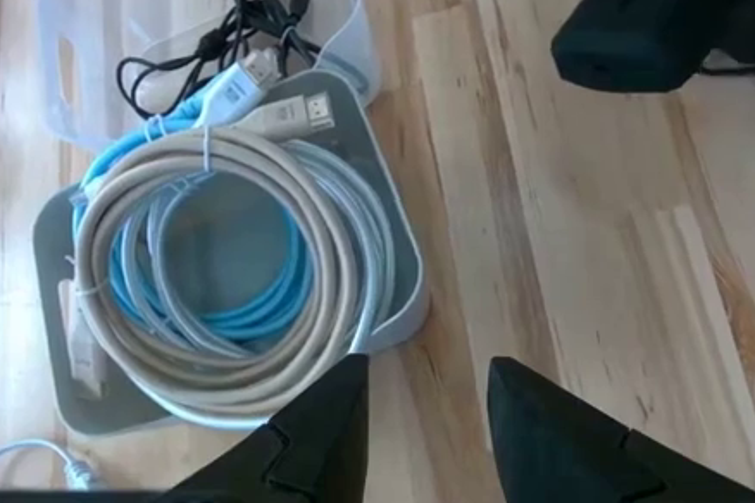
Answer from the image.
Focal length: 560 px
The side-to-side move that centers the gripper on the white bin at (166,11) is 18cm to the left.
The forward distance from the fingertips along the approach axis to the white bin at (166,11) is 38cm.
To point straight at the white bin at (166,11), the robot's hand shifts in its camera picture up.
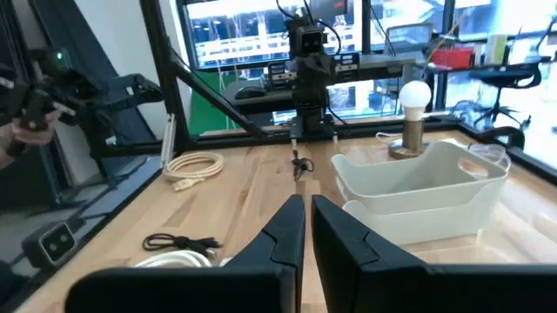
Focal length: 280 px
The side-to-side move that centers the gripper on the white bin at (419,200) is 14cm to the right.
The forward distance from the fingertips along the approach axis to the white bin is 19cm.
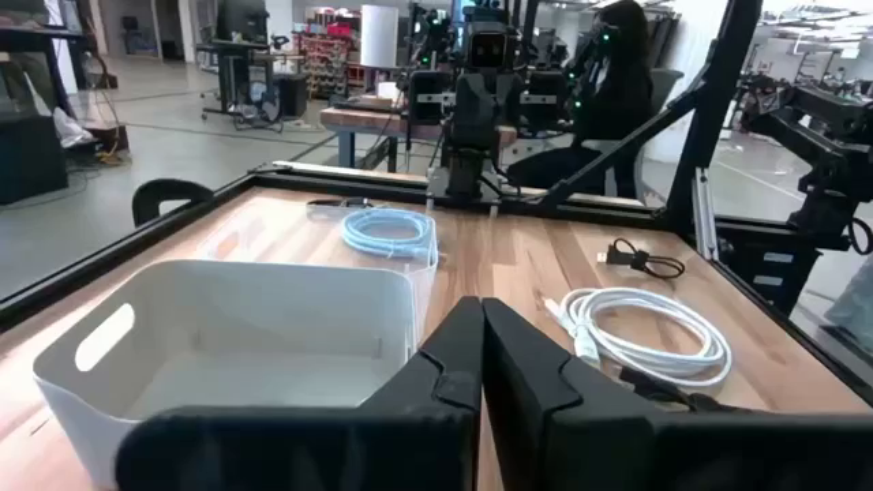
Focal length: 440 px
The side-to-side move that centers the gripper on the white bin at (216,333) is 19cm to the left.
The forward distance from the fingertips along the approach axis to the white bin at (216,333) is 21cm.
